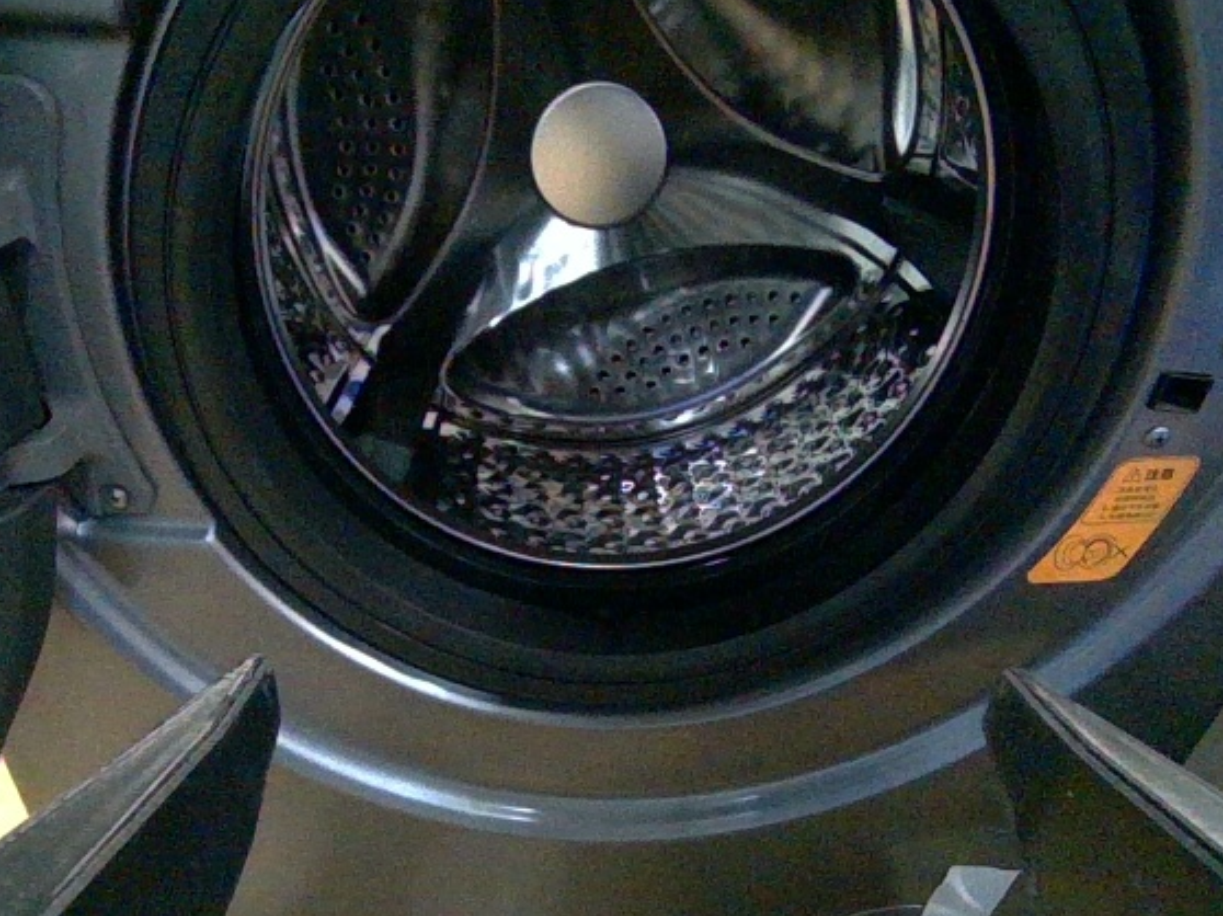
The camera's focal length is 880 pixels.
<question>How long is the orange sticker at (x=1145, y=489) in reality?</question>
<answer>63 millimetres</answer>
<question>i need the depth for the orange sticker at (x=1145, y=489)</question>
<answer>346 millimetres</answer>
